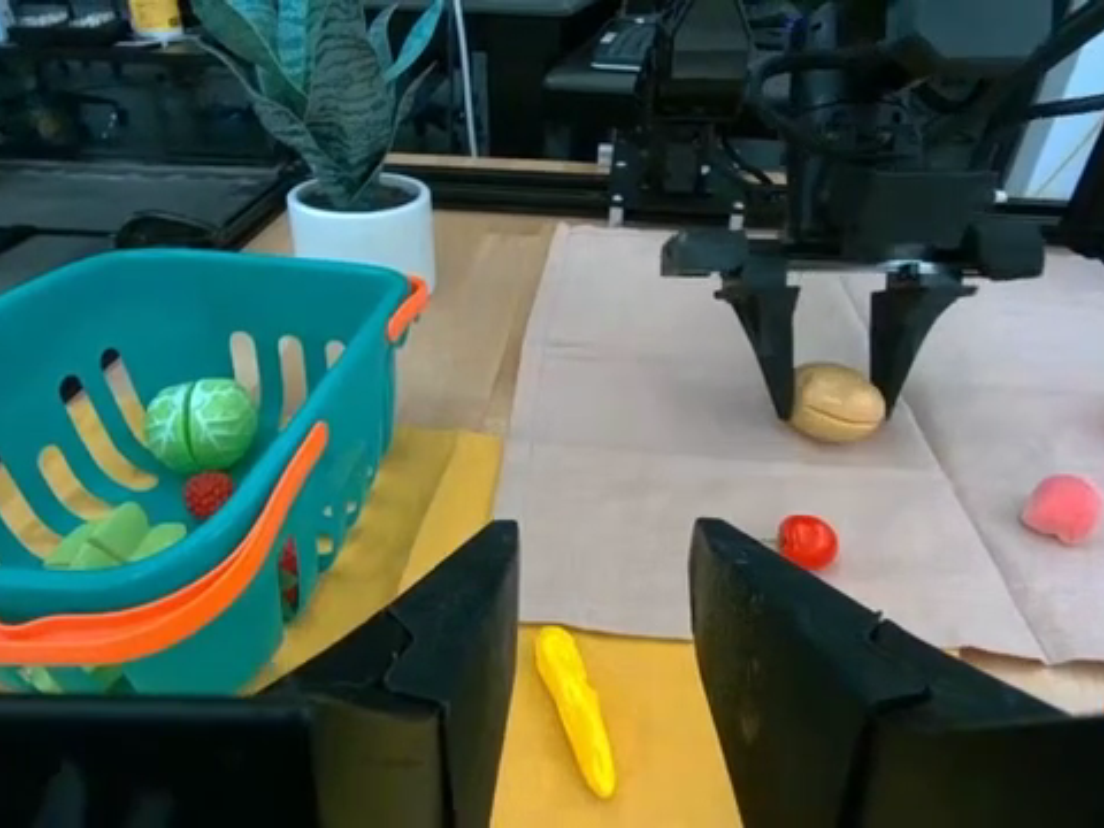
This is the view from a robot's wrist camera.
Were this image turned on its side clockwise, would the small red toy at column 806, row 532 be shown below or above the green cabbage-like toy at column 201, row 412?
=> below
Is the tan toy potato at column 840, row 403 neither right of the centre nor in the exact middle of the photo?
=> no
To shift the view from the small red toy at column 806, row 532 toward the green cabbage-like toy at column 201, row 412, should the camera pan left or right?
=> left
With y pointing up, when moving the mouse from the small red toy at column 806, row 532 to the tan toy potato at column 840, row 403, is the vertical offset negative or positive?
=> positive
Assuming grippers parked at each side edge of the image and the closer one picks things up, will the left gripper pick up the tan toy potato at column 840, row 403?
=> no
